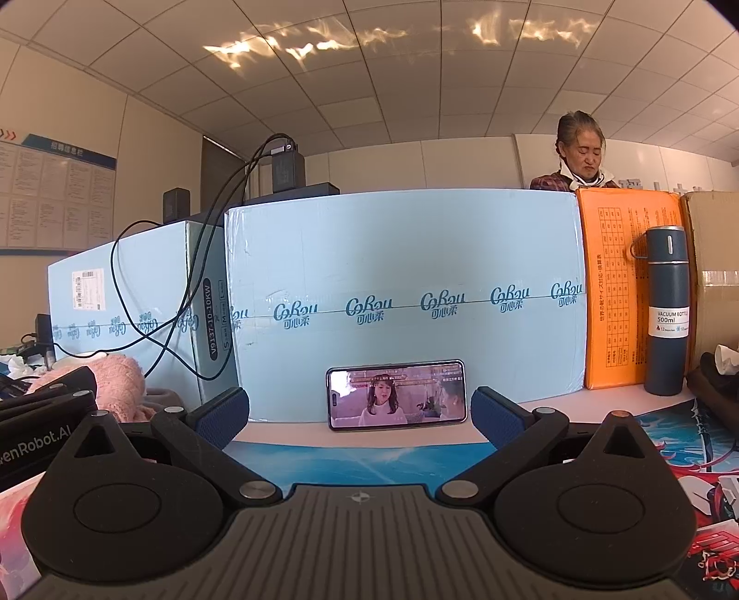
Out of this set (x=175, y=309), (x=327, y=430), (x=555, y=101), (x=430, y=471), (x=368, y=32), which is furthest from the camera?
(x=555, y=101)

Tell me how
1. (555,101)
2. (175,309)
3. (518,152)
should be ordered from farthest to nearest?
(518,152) → (555,101) → (175,309)

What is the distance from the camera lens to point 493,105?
293.0cm

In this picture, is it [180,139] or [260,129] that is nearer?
[180,139]

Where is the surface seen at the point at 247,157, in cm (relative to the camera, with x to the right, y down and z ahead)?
(-140.0, -191.4, 395.7)

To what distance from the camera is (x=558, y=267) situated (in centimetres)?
40.2

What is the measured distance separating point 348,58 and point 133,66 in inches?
66.31

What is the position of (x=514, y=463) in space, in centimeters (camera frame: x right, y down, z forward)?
(3.5, 3.4, 6.5)

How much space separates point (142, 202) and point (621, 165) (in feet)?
17.613

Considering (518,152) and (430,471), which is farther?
(518,152)

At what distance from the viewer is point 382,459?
313 millimetres

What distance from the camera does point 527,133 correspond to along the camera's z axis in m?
3.521

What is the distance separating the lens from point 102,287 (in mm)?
492

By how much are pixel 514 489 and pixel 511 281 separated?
1.282ft

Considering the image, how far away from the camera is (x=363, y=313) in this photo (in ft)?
1.348

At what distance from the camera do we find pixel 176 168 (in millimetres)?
2757

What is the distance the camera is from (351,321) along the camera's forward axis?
41.2 cm

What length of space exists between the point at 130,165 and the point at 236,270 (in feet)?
8.784

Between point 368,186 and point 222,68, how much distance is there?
92.22 inches

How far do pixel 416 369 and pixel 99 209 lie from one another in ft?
8.502

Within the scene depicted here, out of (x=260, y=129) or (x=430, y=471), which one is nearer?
(x=430, y=471)

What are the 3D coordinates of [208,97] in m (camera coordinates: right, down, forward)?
(-1.312, -1.865, 2.438)

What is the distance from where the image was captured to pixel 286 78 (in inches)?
94.00
